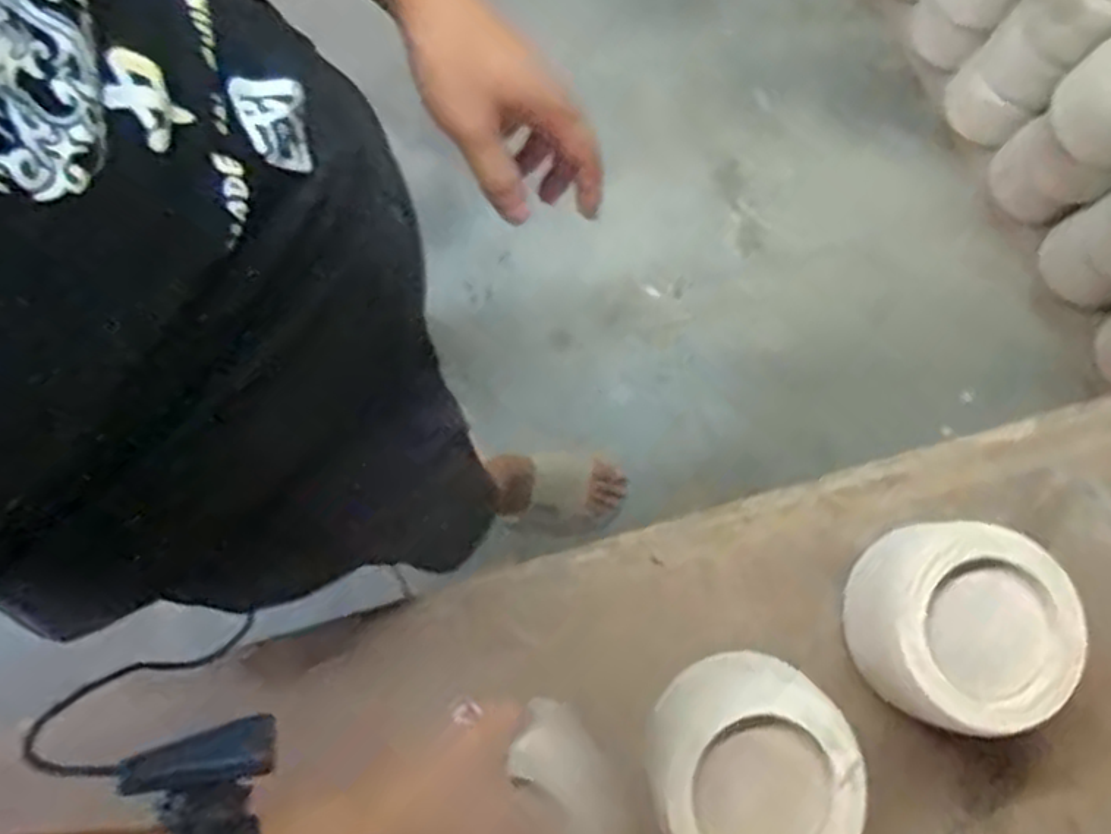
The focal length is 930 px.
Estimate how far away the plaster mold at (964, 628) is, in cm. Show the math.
Opposite edges: (842, 628), (1087, 628)
Actual size ≈ 16.9 cm
Size in the image = 1087 - 842 = 245 px
Depth = focal length × actual size / size in the image = 930 × 16.9 / 245 = 64.2 cm
